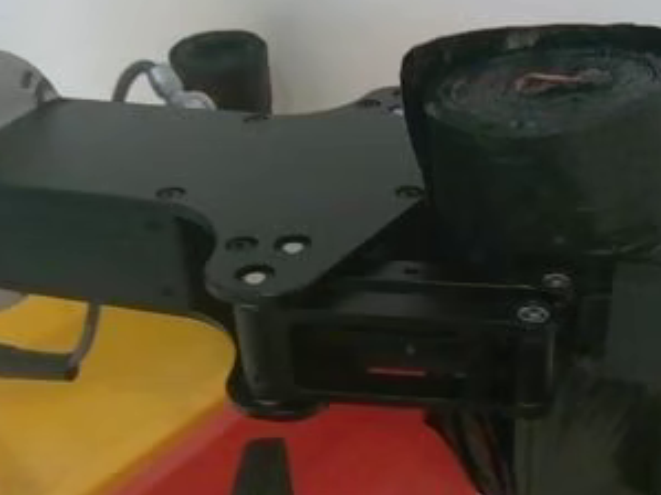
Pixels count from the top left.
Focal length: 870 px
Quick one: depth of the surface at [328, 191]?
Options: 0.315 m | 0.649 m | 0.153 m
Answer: 0.153 m
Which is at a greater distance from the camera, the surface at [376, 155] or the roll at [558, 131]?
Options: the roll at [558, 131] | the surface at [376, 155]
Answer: the surface at [376, 155]
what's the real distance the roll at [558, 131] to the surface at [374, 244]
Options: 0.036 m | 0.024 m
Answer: 0.036 m
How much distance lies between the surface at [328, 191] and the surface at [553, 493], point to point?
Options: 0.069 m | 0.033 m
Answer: 0.069 m
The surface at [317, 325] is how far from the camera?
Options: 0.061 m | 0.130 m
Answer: 0.130 m
